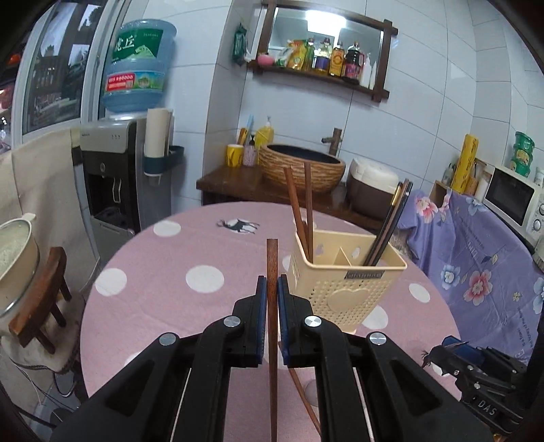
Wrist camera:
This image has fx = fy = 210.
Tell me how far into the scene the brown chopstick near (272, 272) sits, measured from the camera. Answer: ~12.9 centimetres.
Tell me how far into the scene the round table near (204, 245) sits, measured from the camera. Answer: ~43.8 centimetres.
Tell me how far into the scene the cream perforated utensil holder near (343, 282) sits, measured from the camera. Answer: ~21.6 centimetres.
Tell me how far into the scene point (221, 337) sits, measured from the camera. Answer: ~6.2 centimetres.
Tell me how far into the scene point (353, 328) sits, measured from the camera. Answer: ~28.8 centimetres.
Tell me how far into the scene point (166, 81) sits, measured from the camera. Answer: ~63.8 centimetres.
